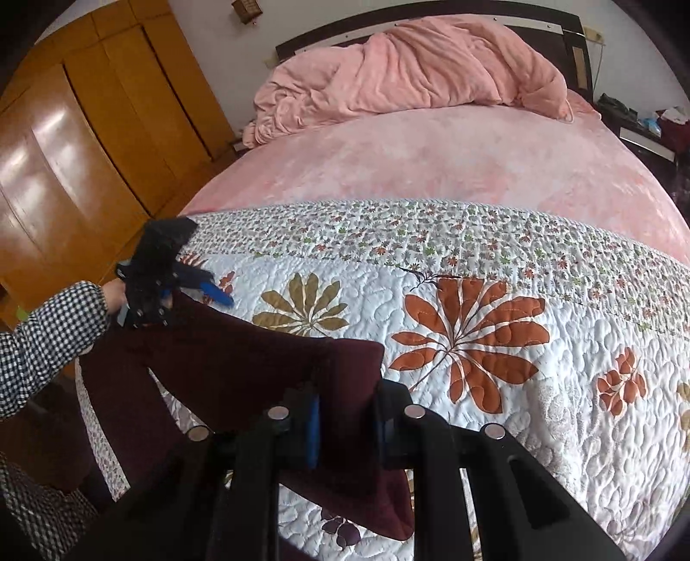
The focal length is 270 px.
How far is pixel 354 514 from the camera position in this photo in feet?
0.34

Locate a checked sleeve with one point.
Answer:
(48,337)

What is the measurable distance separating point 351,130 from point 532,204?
2.302ft

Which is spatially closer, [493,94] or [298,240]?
[298,240]

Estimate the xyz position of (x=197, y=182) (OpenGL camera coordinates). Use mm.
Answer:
(-1212, 923, -1808)

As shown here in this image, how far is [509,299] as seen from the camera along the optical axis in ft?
0.79

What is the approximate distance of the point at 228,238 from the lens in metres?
0.54

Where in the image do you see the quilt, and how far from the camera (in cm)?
(496,302), 24.4 cm

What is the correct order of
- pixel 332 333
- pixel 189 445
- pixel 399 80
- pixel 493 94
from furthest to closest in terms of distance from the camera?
pixel 399 80
pixel 493 94
pixel 332 333
pixel 189 445

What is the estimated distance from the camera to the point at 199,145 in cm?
171.8

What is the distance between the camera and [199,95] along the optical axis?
1.54 meters

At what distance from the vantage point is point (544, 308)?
22.3cm

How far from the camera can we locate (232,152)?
201.0 centimetres

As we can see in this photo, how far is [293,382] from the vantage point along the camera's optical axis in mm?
138

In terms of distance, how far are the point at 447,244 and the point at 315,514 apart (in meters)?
0.35

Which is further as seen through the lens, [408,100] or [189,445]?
[408,100]

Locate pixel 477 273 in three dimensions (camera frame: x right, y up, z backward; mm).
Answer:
(157, 25, -285)

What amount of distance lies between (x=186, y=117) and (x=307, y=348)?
2.40 meters

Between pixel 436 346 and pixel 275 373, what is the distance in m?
0.17
